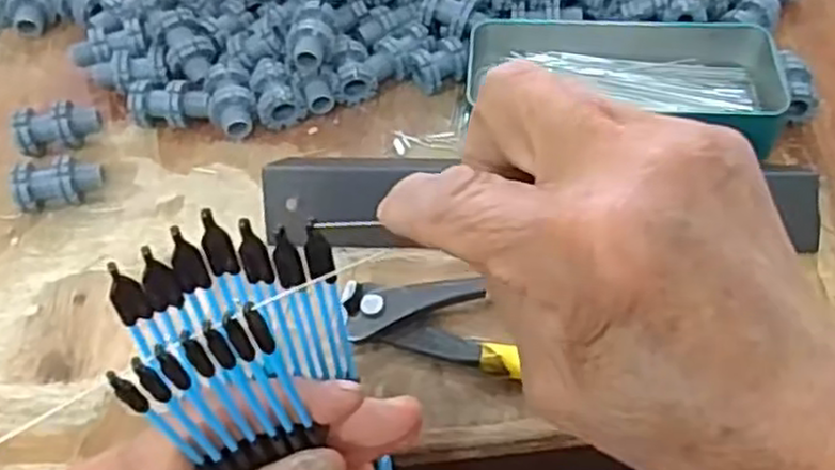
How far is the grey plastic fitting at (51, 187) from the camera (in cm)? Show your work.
Edges: (11, 190), (104, 174)
True size ~ 4.4 cm
Size in pixels = sqrt((104 - 11)**2 + (190 - 174)**2) = 94 px
Focal length ~ 780 px
Distance from the camera = focal length * true size / size in pixels = 780 * 4.4 / 94 = 36.5 cm
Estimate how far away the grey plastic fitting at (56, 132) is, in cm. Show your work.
Edges: (13, 137), (102, 117)
True size ~ 4.5 cm
Size in pixels = sqrt((102 - 13)**2 + (137 - 117)**2) = 91 px
Distance from the camera = focal length * true size / size in pixels = 780 * 4.5 / 91 = 38.6 cm
